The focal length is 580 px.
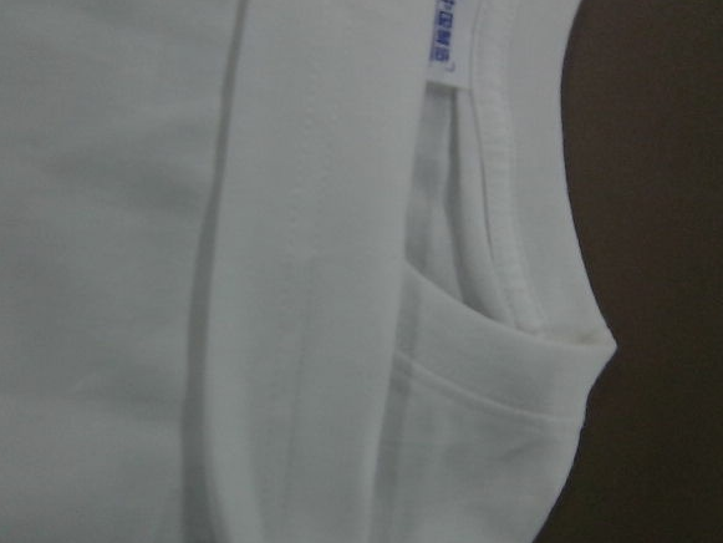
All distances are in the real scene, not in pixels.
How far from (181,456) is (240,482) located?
0.60 inches

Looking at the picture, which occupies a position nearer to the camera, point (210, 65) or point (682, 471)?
point (210, 65)

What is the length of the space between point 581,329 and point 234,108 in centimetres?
11.1

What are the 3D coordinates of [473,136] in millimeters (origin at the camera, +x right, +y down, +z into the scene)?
(30, -36, 152)

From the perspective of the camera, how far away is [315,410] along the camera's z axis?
14.0 cm

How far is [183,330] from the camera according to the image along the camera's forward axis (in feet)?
0.425

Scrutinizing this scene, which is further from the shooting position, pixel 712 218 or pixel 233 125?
pixel 712 218

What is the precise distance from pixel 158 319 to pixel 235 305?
0.017 m

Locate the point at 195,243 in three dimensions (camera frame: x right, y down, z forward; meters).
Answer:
(-0.037, -0.006, 0.130)

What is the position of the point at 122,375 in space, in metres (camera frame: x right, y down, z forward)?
(-0.052, 0.022, 0.126)

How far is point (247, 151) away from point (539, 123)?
0.266 feet

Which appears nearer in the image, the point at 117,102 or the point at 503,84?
the point at 117,102

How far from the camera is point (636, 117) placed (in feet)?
0.555

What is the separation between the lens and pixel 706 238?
17.8 centimetres

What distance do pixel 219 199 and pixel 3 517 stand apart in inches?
3.12

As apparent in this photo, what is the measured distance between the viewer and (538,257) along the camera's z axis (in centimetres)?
15.9

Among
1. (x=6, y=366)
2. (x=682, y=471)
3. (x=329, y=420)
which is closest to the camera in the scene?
(x=6, y=366)

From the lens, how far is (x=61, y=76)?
0.121m

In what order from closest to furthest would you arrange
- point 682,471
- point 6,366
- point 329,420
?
point 6,366
point 329,420
point 682,471

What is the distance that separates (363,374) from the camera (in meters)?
0.143

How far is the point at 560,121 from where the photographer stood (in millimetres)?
161

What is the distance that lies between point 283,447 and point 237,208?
2.26 inches

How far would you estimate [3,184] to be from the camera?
11.8 centimetres
